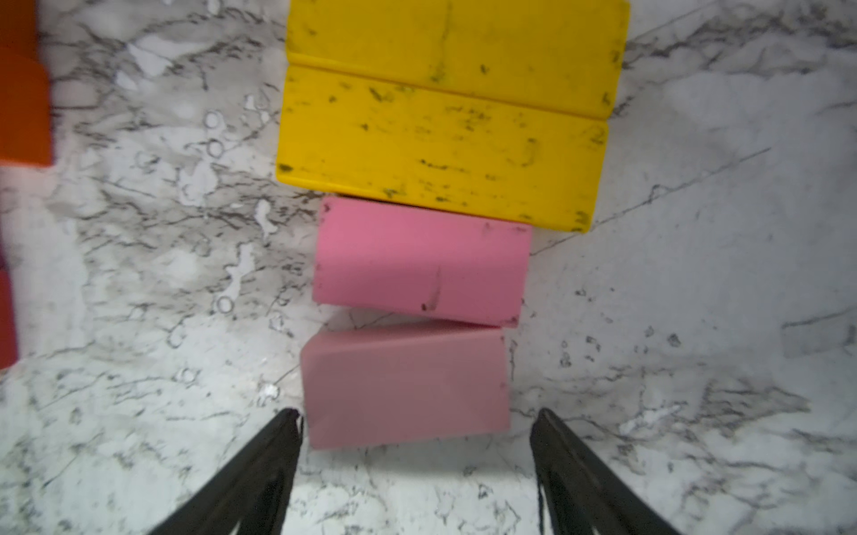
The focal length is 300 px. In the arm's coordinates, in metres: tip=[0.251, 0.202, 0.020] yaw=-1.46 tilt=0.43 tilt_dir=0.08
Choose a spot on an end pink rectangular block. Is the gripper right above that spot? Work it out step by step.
End pink rectangular block: pixel (405, 384)
Where the gripper would land: (420, 416)
Gap right in the image ≈ -0.005 m
Gap up in the image ≈ 0.020 m
Image right, in the arm's axes = (cos(yaw), sin(yaw)) = (cos(-1.46), sin(-1.46)) = (0.111, -0.994)
Image up, in the arm's axes = (-sin(yaw), cos(yaw)) = (0.994, 0.111)
Move = gap right × image right + gap up × image up = -0.005 × (0.111, -0.994) + 0.020 × (0.994, 0.111) = (0.019, 0.007) m
New position = tip + move = (0.251, 0.202) + (0.019, 0.007) = (0.270, 0.209) m
Length of the move = √(0.019² + 0.007²) = 0.02025 m
Lined up (within 0.02 m)? 0.02025 ≥ 0.02, so no
